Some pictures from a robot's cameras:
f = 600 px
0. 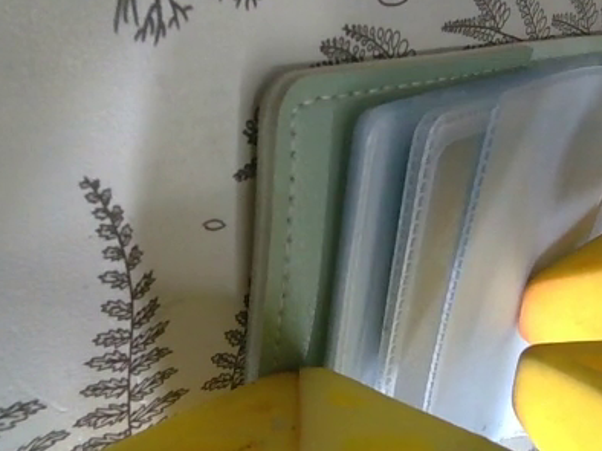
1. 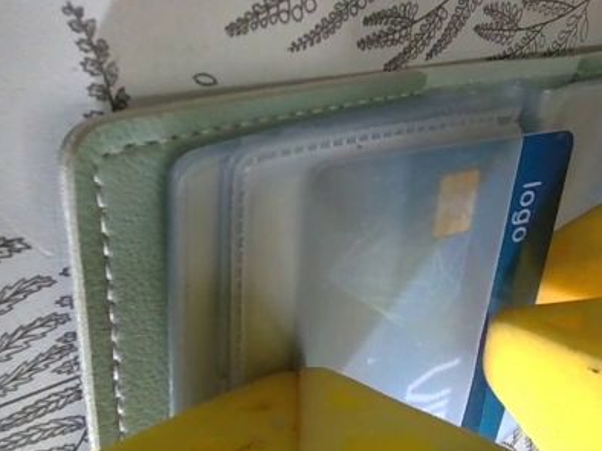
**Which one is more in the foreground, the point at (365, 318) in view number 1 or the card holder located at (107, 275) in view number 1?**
The card holder located at (107, 275) in view number 1

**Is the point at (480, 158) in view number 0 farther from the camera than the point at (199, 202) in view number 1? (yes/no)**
Yes

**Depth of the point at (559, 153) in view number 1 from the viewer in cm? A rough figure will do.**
11 centimeters

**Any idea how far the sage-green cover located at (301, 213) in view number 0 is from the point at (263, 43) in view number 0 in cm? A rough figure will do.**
2 centimeters

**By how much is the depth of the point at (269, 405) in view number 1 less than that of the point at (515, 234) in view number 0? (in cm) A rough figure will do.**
4 centimeters

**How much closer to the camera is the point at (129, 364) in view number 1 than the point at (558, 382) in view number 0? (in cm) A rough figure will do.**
2 centimeters

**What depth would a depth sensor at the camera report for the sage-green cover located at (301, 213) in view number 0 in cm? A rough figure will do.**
8 centimeters

